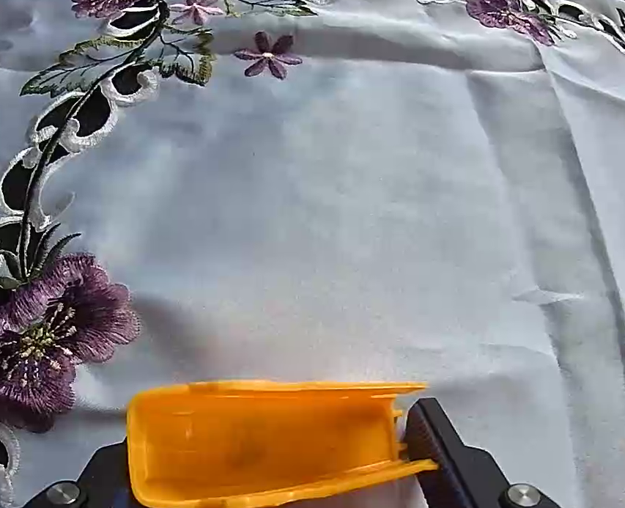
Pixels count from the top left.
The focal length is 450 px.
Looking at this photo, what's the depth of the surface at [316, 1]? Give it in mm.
203 millimeters
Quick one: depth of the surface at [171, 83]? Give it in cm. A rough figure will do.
17 centimeters
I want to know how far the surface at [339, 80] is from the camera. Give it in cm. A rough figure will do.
18 centimeters
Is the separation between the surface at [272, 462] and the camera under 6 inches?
yes
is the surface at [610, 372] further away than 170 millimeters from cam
no
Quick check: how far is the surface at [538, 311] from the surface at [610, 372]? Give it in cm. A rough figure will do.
4 centimeters
